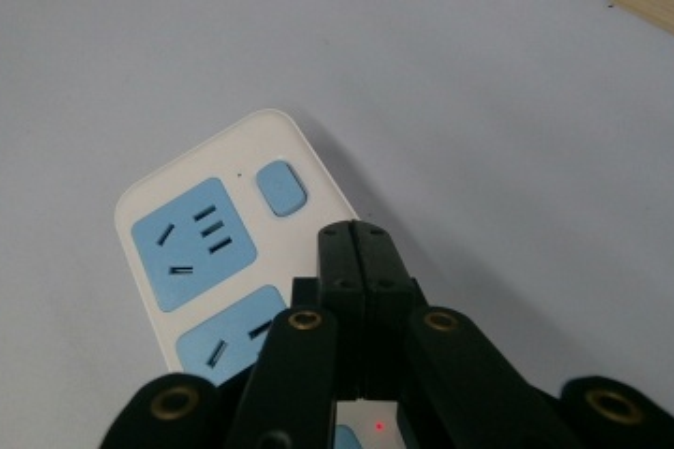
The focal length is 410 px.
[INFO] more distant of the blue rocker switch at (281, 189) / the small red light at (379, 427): The blue rocker switch.
